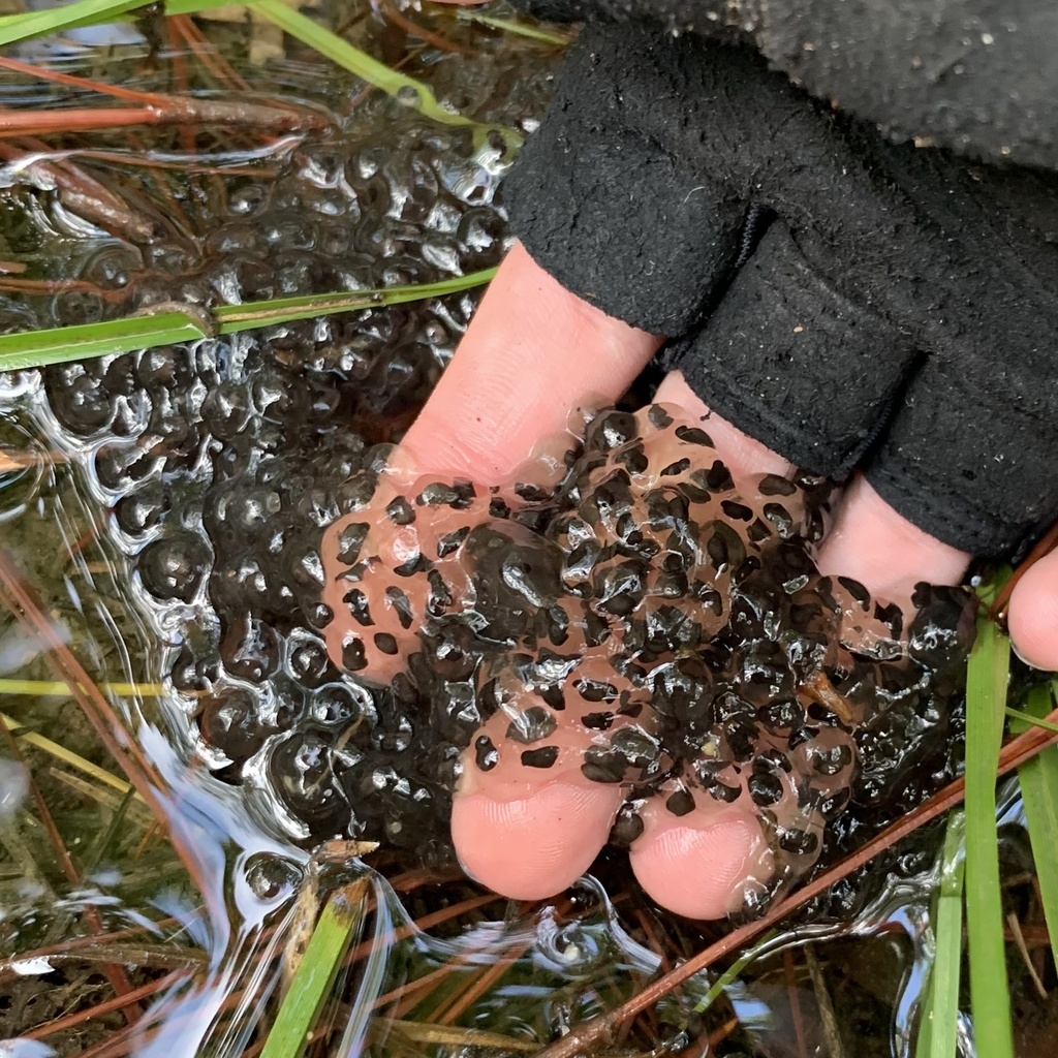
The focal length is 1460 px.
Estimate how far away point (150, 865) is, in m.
0.164
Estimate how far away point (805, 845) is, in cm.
15.8
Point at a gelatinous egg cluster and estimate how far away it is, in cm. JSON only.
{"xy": [466, 562], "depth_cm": 15.7}
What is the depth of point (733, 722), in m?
0.157
